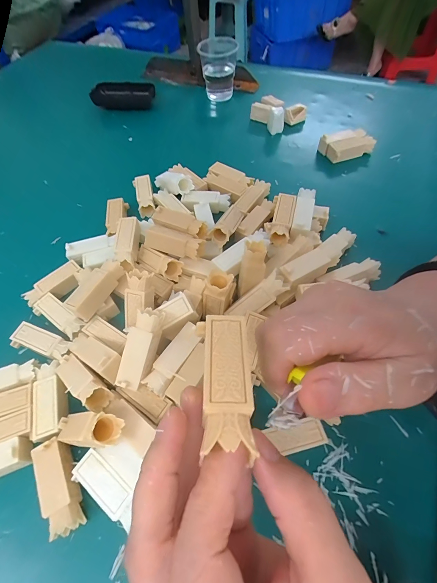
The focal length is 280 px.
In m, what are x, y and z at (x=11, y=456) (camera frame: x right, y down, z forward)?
(-0.153, 0.122, 0.209)

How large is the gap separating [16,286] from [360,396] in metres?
0.356

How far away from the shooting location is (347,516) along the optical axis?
19.6 centimetres

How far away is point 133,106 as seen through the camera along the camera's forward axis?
1.650ft

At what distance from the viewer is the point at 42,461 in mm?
208

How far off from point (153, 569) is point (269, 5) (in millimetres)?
2139

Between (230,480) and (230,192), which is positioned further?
(230,192)

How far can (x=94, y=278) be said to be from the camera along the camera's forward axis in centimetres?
27.0

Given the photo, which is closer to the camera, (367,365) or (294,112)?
(367,365)

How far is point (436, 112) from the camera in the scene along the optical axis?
19.16 inches

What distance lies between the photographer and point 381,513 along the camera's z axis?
0.638 ft

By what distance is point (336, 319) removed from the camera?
0.423ft

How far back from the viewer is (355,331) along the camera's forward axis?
4.96 inches

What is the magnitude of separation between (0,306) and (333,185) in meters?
0.430

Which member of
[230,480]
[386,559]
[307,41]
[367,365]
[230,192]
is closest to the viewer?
[230,480]

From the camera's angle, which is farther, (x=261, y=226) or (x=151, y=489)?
(x=261, y=226)

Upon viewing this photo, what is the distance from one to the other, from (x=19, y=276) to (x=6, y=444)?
0.188 meters

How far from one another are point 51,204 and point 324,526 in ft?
1.437

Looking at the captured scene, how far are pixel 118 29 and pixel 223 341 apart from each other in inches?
106.64

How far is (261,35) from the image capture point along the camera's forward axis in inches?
64.24

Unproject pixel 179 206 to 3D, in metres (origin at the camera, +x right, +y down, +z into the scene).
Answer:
(-0.047, -0.103, 0.344)

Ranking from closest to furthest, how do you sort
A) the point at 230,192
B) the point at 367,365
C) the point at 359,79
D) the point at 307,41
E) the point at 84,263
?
the point at 367,365 < the point at 84,263 < the point at 230,192 < the point at 359,79 < the point at 307,41

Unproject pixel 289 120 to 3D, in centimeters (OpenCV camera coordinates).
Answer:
(11.3, -27.3, 45.0)
